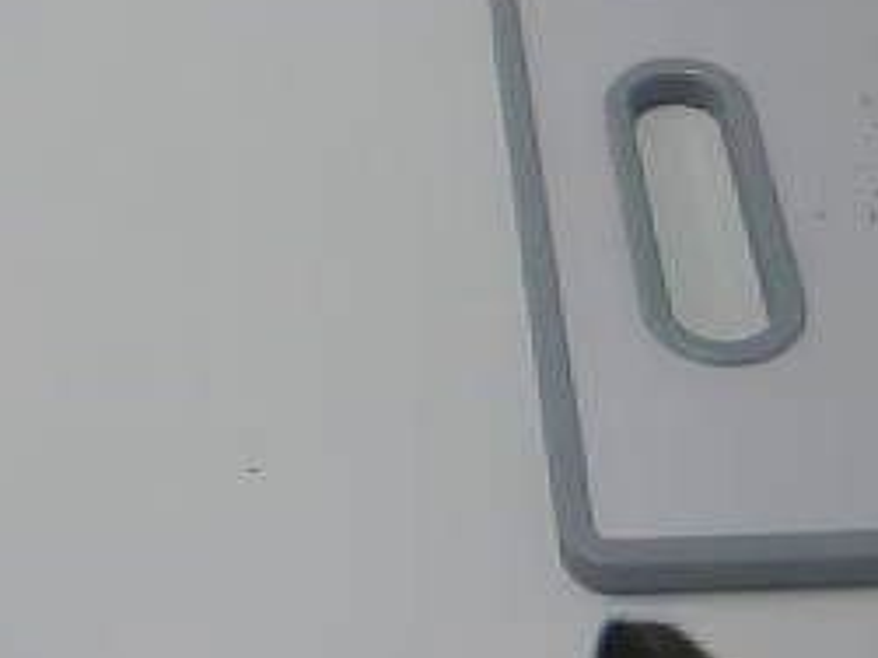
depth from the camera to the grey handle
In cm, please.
Approx. 49.2 cm.
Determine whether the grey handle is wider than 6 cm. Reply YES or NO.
NO.
